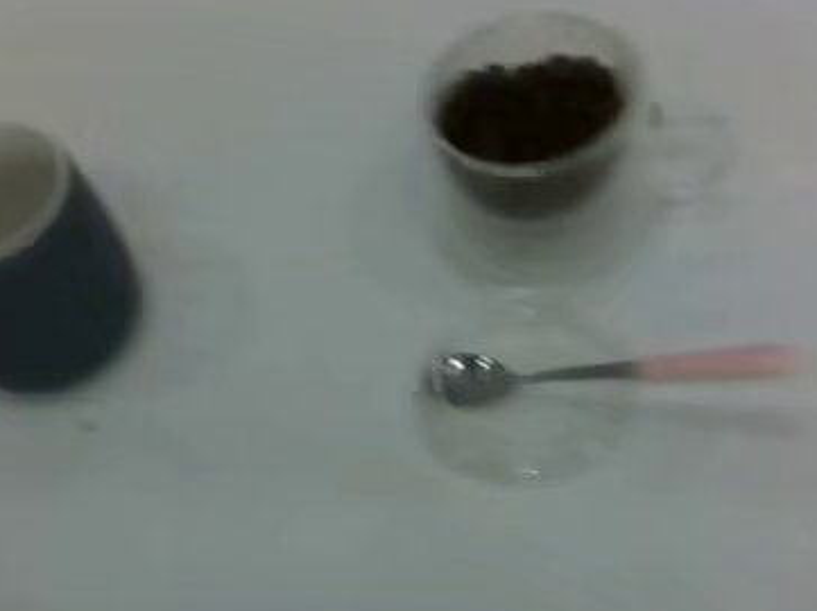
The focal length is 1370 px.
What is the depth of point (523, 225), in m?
0.57
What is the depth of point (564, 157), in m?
0.54
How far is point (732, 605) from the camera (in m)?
0.51
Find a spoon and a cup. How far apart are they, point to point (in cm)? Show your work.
Spoon: pixel (462, 376), depth ≈ 57.6 cm
Cup: pixel (14, 261), depth ≈ 54.4 cm
Difference in the image plane ≈ 18.5 cm
Depth difference = 57.6 − 54.4 = 3.2 cm
Distance = √(difference in the image plane² + depth difference²) = √(18.5² + 3.2²) = 18.8 cm
